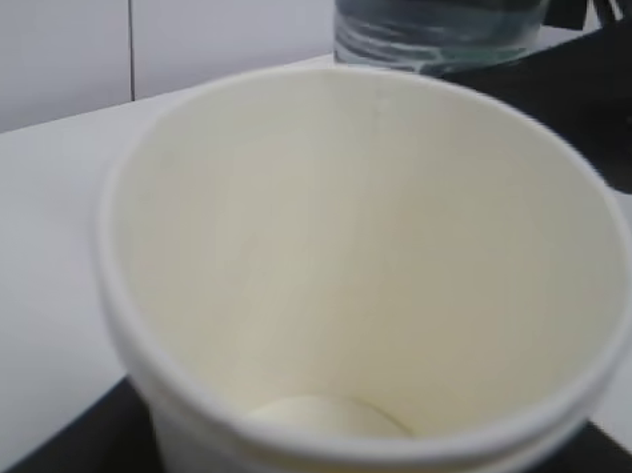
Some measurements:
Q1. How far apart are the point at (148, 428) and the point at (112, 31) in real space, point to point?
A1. Around 37 cm.

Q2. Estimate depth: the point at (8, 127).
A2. Close to 40 cm.

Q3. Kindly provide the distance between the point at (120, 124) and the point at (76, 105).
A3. Close to 5 cm.

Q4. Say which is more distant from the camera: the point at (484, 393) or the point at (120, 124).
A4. The point at (120, 124) is deeper.

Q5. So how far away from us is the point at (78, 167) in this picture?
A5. I'd estimate 35 cm.

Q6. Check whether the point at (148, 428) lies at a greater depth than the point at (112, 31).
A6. No.

